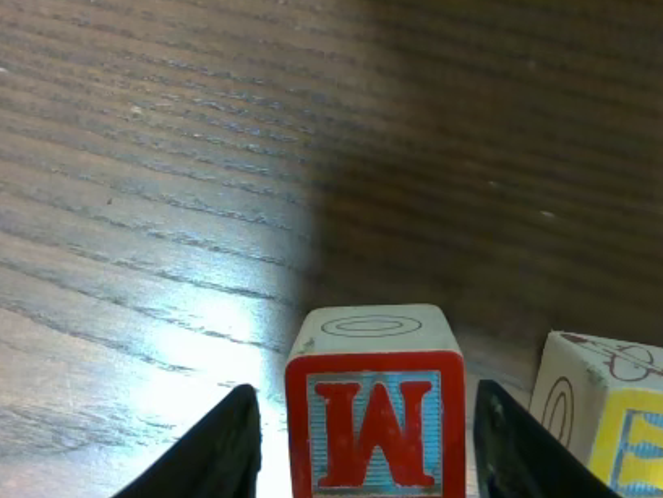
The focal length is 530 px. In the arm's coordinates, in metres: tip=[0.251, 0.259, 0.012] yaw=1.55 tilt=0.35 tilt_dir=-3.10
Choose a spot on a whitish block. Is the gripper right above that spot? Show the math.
Whitish block: at (645, 414)
Going straight down, the gripper lands at: (357, 429)
Gap right in the image: about 0.048 m
Gap up in the image: about 0.006 m
Image right, in the arm's axes = (cos(yaw), sin(yaw)) = (cos(1.55), sin(1.55)) = (0.021, 1.000)
Image up, in the arm's axes = (-sin(yaw), cos(yaw)) = (-1.000, 0.021)
Move = gap right * image right + gap up * image up = 0.048 * (0.021, 1.000) + 0.006 * (-1.000, 0.021) = (-0.005, 0.048) m
New position = tip + move = (0.251, 0.259) + (-0.005, 0.048) = (0.246, 0.307) m
Distance to move = sqrt((-0.005)^2 + 0.048^2) = 0.048 m
Lined up (within 0.02 m)? 0.048 >= 0.02, so no
